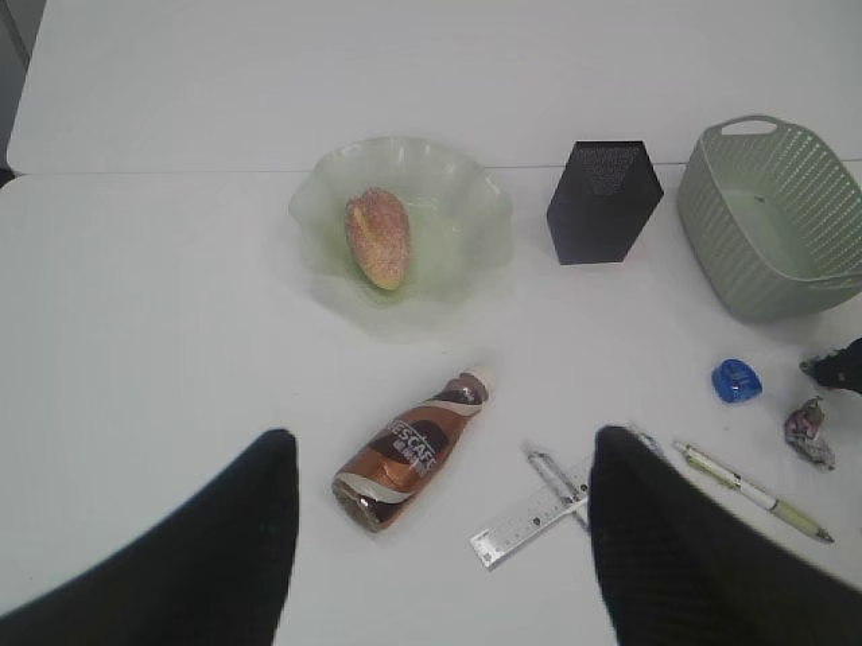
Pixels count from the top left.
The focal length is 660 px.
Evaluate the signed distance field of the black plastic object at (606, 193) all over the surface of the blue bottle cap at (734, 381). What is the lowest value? 141 mm.
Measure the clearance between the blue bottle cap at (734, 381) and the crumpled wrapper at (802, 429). 33 mm.
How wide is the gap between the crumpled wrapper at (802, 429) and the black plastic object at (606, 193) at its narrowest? 213 mm.
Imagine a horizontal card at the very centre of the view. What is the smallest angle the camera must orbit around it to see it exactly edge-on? 59°.
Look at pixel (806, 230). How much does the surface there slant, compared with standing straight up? 16°.
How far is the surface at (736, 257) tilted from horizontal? 88°.
